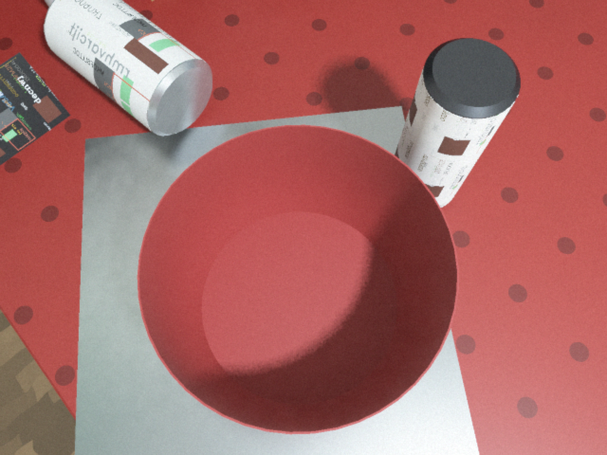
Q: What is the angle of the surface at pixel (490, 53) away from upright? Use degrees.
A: 90°
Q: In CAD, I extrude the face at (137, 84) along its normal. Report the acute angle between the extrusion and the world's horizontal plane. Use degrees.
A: 50°
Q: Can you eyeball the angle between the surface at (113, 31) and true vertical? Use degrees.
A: 85°
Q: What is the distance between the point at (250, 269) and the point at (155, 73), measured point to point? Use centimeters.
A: 15 centimetres
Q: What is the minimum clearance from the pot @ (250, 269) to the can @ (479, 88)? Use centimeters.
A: 2 centimetres
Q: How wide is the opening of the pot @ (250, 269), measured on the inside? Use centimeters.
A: 17 centimetres
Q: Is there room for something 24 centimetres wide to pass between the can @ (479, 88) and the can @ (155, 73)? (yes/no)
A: No
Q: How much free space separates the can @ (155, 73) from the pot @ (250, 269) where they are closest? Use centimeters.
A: 8 centimetres
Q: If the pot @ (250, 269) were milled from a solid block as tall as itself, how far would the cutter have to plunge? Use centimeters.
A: 9 centimetres
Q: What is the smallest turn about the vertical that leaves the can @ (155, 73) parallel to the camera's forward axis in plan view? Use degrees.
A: 50°
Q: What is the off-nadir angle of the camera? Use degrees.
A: 21°
